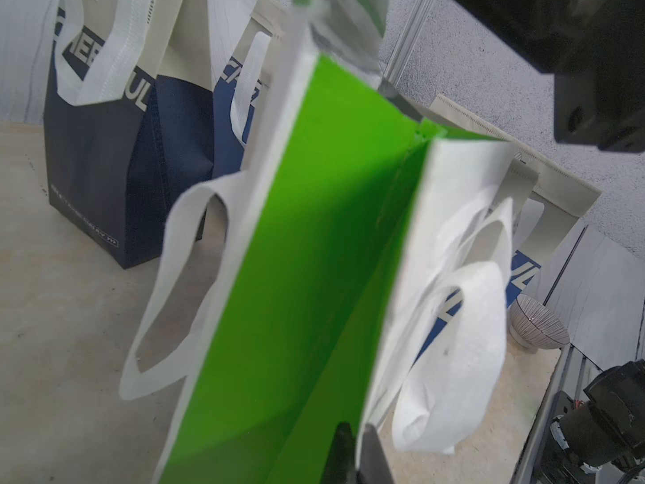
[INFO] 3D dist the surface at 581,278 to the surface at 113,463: 795 mm.
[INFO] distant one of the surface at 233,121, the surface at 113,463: The surface at 233,121.
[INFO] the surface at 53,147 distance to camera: 299 mm.
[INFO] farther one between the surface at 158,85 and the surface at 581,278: The surface at 581,278.
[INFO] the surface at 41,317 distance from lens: 256 mm.
